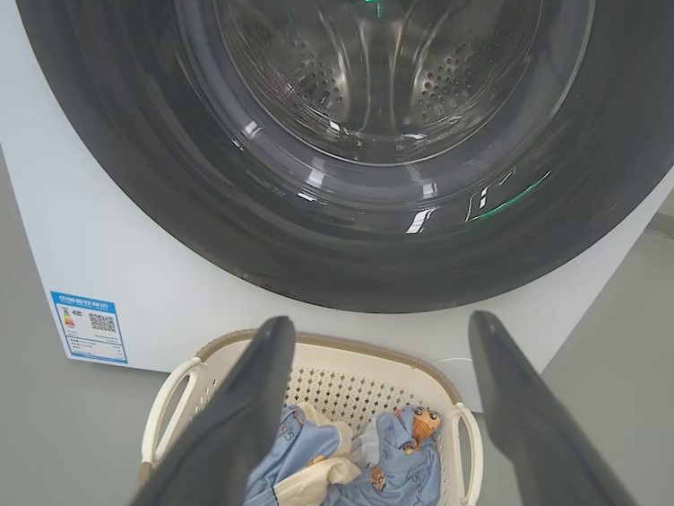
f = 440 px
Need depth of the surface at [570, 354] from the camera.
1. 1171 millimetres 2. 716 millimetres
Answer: 2
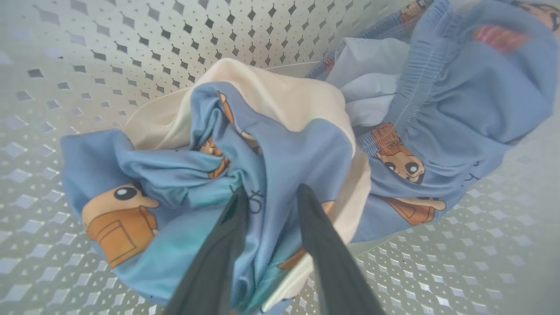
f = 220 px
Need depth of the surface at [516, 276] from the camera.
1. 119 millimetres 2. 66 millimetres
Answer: 1
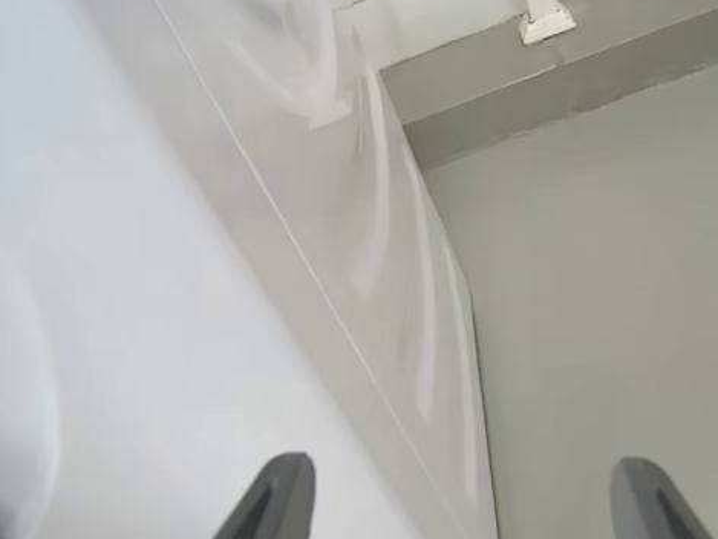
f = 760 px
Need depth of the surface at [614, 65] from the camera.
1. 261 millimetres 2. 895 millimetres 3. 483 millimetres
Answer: 2
